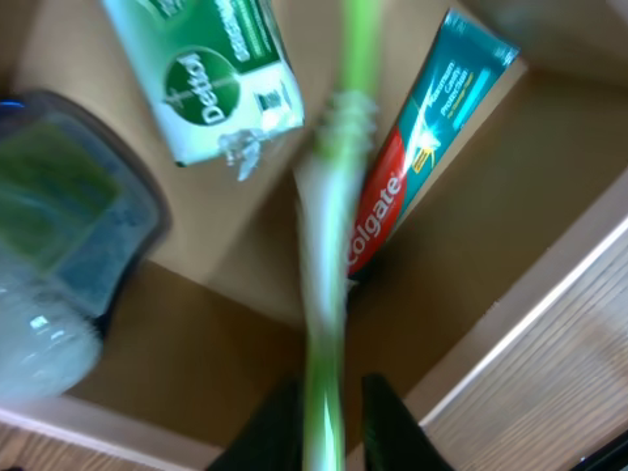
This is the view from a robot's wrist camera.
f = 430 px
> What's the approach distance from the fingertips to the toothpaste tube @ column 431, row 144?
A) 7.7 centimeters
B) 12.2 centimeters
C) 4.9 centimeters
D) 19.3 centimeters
B
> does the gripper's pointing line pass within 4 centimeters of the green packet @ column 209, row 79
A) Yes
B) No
B
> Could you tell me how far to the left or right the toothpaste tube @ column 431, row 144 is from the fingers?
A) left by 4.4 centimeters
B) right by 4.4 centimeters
B
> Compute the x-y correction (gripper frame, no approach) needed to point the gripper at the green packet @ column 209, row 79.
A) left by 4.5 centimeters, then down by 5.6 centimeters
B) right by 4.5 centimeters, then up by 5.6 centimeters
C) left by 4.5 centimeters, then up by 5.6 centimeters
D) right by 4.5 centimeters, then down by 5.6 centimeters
C
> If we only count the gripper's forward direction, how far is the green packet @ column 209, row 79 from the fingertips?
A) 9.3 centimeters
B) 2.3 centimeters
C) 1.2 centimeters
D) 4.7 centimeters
A
